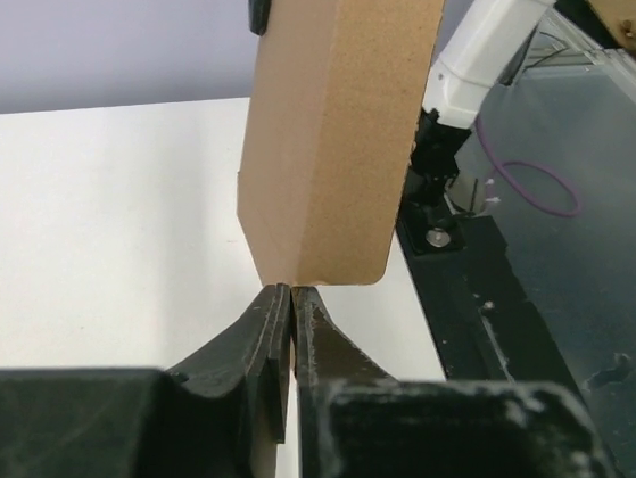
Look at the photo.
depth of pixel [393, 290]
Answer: Roughly 53.2 cm.
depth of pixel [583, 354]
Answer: Roughly 49.4 cm.
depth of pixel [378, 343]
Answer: Roughly 49.1 cm.
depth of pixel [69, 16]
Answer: Roughly 63.5 cm.
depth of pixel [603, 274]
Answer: Roughly 56.3 cm.
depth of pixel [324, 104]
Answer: Roughly 13.0 cm.
